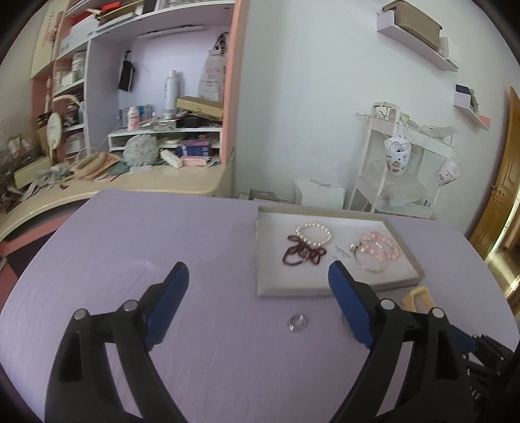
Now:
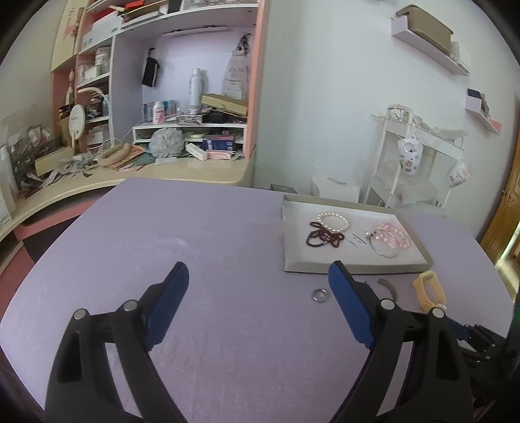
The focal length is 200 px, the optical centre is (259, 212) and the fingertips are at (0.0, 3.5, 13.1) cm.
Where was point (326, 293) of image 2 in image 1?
[304, 319]
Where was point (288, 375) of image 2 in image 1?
[261, 412]
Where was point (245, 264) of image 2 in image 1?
[214, 289]
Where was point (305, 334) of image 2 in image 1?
[279, 367]
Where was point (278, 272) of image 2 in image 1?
[250, 298]
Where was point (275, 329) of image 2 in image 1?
[246, 362]
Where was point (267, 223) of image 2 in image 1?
[240, 239]
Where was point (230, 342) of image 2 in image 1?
[199, 376]
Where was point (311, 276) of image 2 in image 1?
[288, 301]
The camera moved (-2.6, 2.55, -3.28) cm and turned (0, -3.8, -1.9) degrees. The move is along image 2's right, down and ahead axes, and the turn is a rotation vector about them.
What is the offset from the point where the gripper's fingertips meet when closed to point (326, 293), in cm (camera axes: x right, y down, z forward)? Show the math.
Match in image 1: (304, 319)
Lens distortion: too large to triangulate
Depth ≈ 24.7 cm
Right of the camera ≈ 9.2 cm
Down from the camera ≈ 11.0 cm
Offset = (right, down, depth) − fingertips = (9.2, 11.0, 24.7) − (0.0, 3.5, 13.1) = (9.2, 7.5, 11.6) cm
Is that point where the fingertips would close? no
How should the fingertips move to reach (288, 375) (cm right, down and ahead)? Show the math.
Match in image 1: (261, 412)
Lens distortion: too large to triangulate
Depth ≈ 15.4 cm
Right of the camera ≈ 3.0 cm
Down from the camera ≈ 16.9 cm
Offset = (right, down, depth) − fingertips = (3.0, 16.9, 15.4) − (0.0, 3.5, 13.1) = (3.0, 13.4, 2.3) cm
Is that point where the fingertips would close? no
